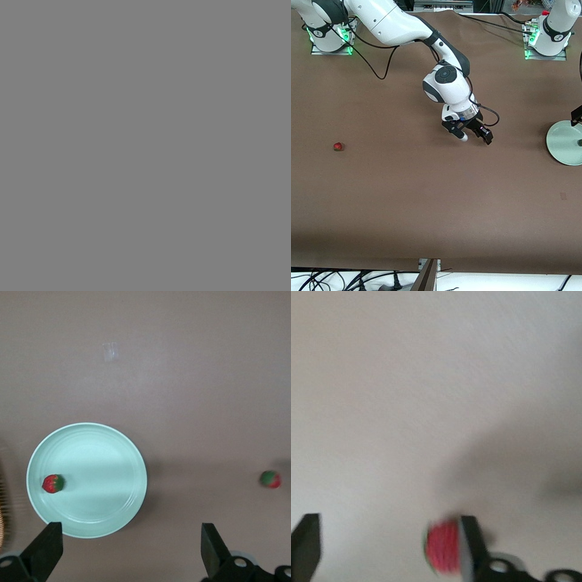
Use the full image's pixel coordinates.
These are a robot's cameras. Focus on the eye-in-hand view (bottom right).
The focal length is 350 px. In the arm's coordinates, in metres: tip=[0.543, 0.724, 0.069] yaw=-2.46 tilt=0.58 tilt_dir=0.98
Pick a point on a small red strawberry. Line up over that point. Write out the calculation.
Small red strawberry: pixel (442, 545)
Going straight down, the gripper lands at: (451, 475)
Offset right in the image ≈ -0.001 m
Offset up in the image ≈ -0.047 m
Image right, in the arm's axes = (cos(yaw), sin(yaw)) = (cos(-2.46), sin(-2.46)) = (-0.777, -0.630)
Image up, in the arm's axes = (-sin(yaw), cos(yaw)) = (0.630, -0.777)
Move = offset right · image right + offset up · image up = -0.001 · (-0.777, -0.630) + (-0.047) · (0.630, -0.777) = (-0.029, 0.037) m
Goal = tip + move = (0.543, 0.724) + (-0.029, 0.037) = (0.514, 0.761) m
Distance to move = √((-0.029)² + 0.037²) = 0.047 m
Lined up before the move (within 0.02 m)? 0.047 ≥ 0.02, so no
